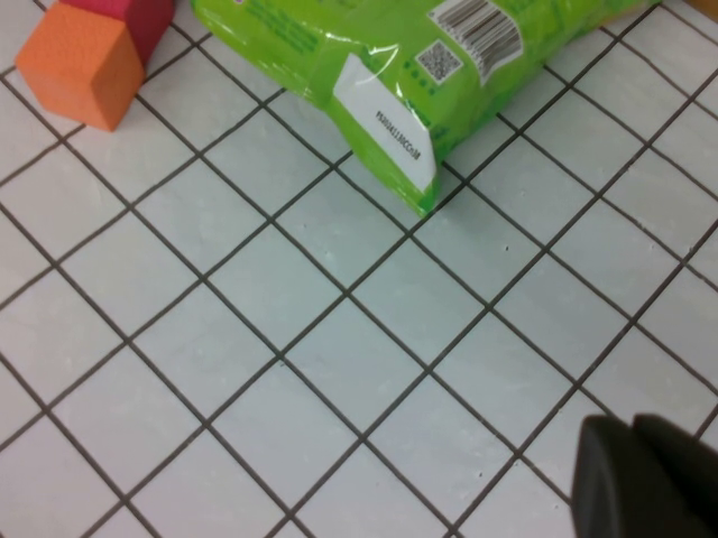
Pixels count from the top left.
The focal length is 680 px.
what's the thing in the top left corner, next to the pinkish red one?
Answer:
an orange block
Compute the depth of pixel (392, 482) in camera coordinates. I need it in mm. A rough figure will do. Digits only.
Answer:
257
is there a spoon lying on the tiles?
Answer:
no, there isn't
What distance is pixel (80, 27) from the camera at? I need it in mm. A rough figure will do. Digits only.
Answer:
282
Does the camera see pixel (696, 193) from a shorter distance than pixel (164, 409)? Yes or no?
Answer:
no
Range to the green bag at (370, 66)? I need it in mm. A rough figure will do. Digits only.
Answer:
256
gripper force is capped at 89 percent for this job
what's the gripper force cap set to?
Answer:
89 percent
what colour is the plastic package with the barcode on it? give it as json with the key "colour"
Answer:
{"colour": "green"}
